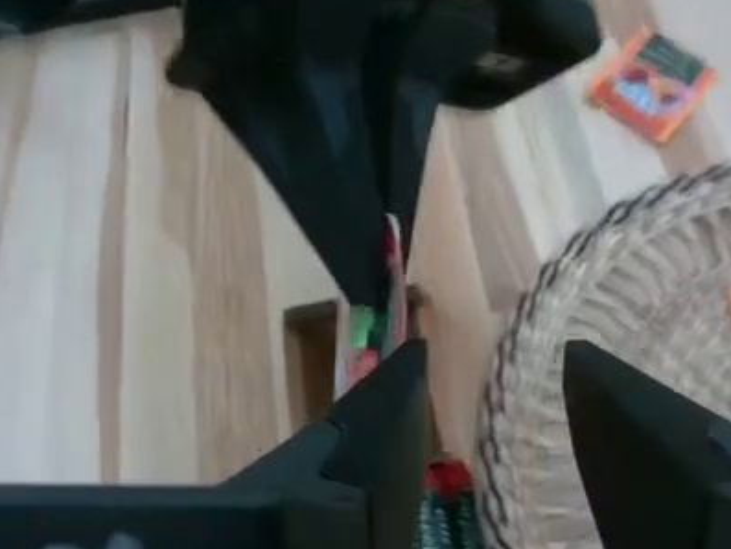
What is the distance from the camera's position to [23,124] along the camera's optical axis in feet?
1.478

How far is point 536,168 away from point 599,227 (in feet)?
0.187

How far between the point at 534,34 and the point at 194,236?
0.271m

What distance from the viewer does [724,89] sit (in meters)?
0.375

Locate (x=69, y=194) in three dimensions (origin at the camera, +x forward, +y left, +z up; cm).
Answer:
(42.3, 19.6, 5.4)

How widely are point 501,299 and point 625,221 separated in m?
0.092

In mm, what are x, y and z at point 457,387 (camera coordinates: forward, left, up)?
(337, -53, -64)

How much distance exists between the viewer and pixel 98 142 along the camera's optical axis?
43.5 cm

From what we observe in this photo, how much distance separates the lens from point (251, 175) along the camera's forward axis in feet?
1.332

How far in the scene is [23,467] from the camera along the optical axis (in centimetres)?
36.2

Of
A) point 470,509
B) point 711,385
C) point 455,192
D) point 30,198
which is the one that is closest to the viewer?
point 470,509

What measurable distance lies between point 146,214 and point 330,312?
0.569ft

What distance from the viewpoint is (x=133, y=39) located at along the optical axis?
464mm

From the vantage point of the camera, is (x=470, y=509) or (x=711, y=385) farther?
(x=711, y=385)

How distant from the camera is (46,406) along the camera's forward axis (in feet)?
1.222

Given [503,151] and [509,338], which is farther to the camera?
[503,151]

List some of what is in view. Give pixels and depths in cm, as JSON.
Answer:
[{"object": "woven mat", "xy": [715, 290], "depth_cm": 32.8}]

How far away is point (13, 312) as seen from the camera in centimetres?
39.8
